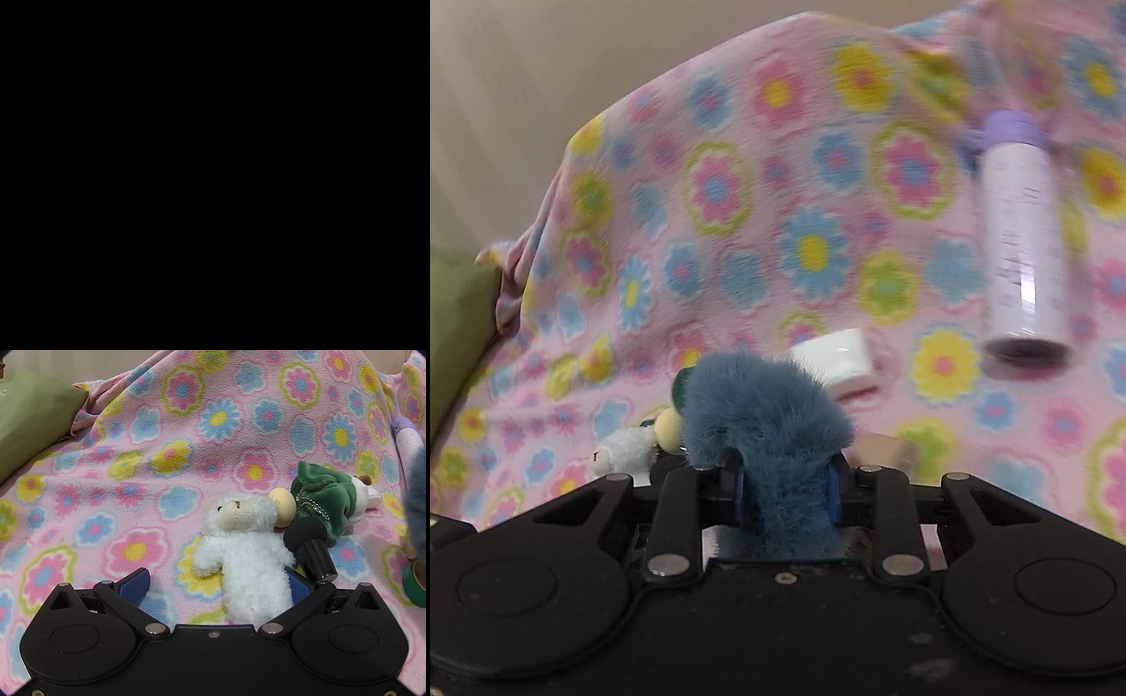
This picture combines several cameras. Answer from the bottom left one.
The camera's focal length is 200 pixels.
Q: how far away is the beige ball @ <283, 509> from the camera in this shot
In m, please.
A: 0.169 m
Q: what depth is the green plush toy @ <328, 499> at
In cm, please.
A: 15.4 cm
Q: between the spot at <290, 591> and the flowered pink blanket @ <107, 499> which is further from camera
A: The flowered pink blanket @ <107, 499>
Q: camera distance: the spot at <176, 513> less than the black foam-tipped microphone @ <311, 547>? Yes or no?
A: No
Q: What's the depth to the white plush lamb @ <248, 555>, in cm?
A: 12.5 cm
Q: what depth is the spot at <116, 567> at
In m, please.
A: 0.149 m
